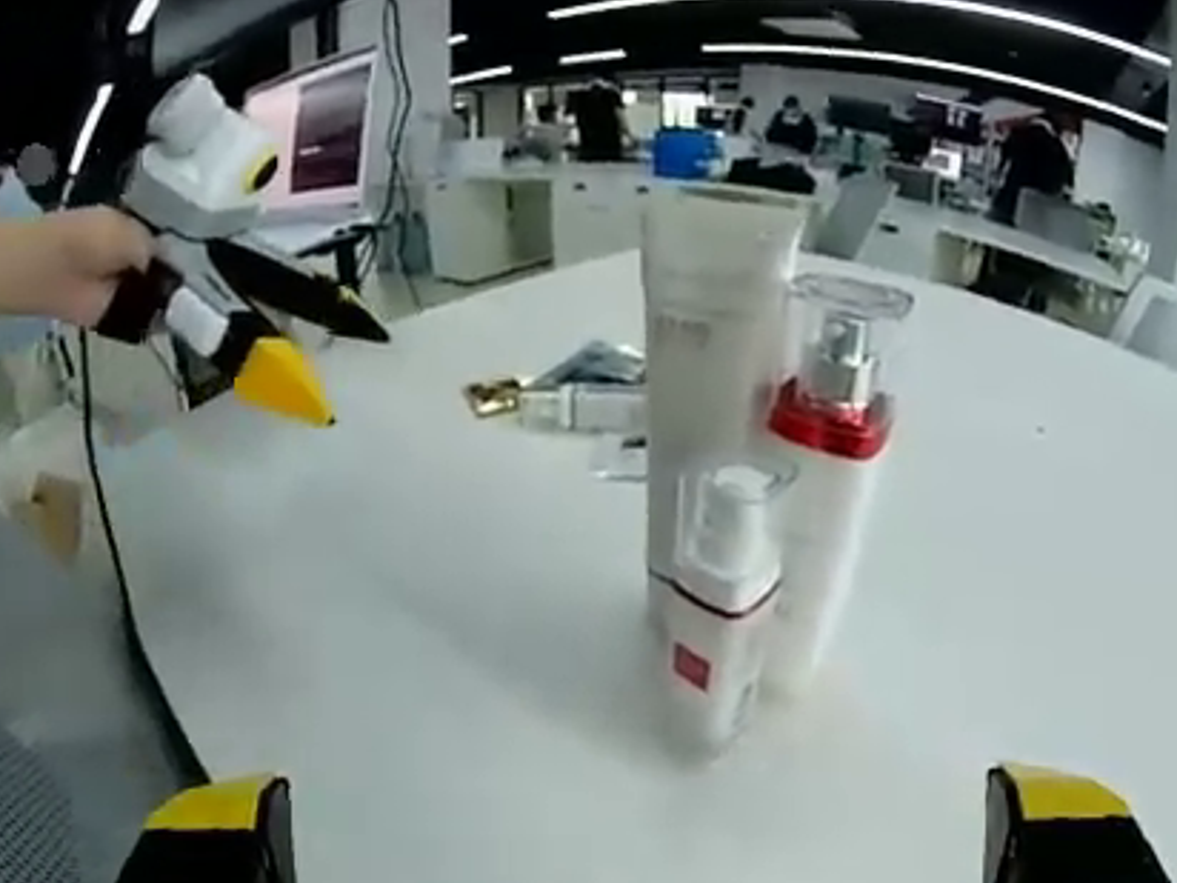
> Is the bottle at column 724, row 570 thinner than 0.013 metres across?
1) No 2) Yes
1
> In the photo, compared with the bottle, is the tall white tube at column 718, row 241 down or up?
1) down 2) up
2
